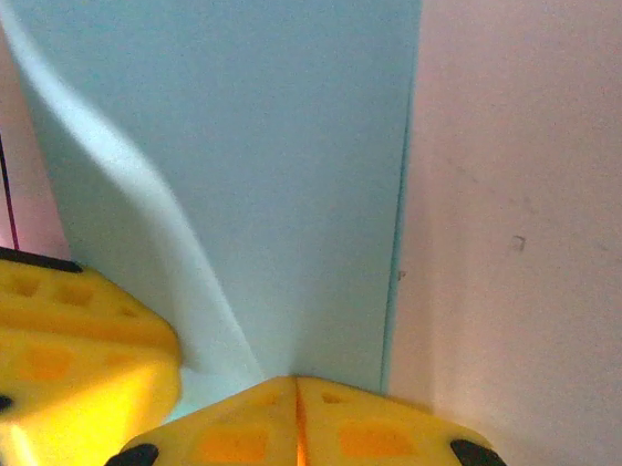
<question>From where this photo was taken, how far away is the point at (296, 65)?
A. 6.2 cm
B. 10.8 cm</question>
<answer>A</answer>
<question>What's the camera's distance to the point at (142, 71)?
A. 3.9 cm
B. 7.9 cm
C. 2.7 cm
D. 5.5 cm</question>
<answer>B</answer>
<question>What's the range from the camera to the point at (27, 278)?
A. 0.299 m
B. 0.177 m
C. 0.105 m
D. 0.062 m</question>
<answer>C</answer>
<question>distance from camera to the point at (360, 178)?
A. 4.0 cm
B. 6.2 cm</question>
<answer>B</answer>
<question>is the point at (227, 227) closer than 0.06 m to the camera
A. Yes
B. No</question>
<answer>B</answer>
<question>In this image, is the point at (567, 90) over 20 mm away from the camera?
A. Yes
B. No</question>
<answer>A</answer>
